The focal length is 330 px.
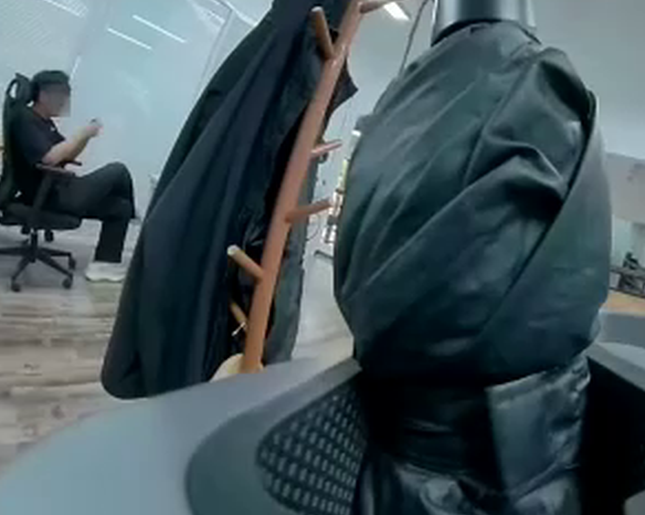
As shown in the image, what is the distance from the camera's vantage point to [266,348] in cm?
69.5

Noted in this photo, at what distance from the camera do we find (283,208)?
0.60 metres

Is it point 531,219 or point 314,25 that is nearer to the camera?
point 531,219

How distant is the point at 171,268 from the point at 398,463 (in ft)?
1.80

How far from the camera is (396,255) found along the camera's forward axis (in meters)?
0.09

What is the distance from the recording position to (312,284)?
3839 millimetres

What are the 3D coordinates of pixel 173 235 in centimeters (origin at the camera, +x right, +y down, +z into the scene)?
(-24.0, -2.9, 57.4)

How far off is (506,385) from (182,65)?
3767 millimetres

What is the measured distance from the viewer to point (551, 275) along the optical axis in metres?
0.07

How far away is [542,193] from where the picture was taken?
0.07m

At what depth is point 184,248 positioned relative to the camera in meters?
0.59

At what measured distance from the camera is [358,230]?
103 millimetres

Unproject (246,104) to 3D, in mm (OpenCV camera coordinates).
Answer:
(-143, -249, 568)

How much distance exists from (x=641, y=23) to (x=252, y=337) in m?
4.33

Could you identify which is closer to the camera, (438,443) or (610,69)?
(438,443)

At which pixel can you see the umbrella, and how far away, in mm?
(478, 226), 75 mm

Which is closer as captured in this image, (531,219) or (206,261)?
(531,219)

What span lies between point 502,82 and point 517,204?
36 millimetres
